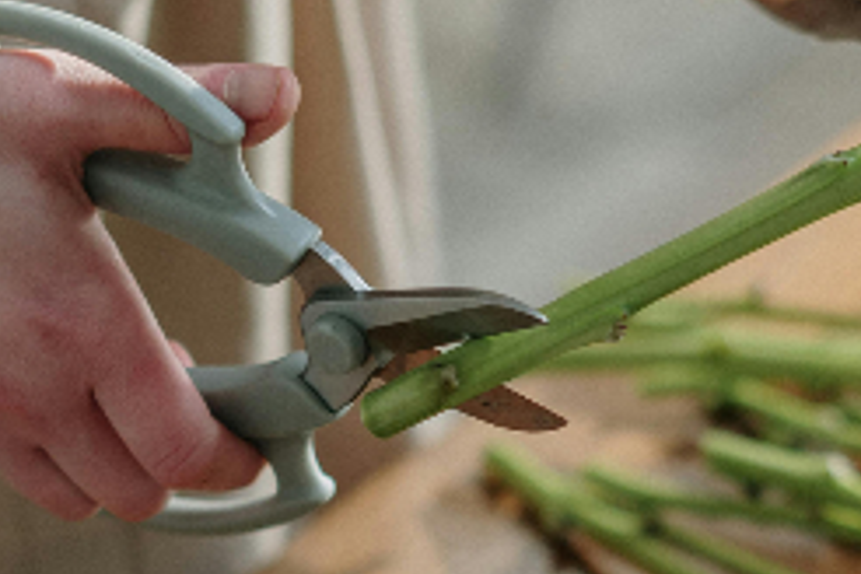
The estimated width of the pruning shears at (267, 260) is 77 mm.
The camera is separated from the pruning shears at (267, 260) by 612 mm.
